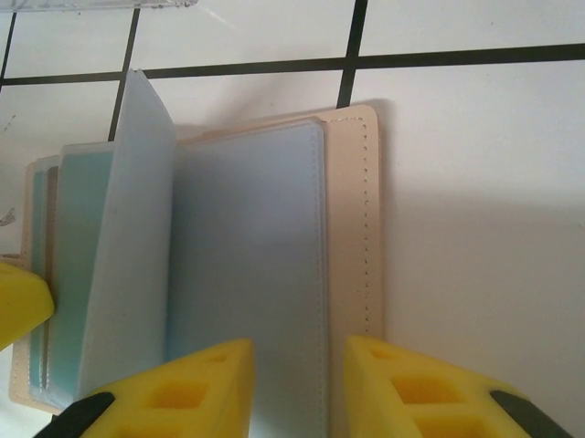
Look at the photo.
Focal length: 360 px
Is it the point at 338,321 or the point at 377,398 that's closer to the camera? The point at 377,398
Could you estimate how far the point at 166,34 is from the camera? About 5.6 inches
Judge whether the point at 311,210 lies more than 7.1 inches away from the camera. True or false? False
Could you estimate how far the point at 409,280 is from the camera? About 3.6 inches
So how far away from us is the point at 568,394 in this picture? About 3.0 inches
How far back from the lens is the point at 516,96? About 3.4 inches
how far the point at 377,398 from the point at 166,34 About 5.8 inches
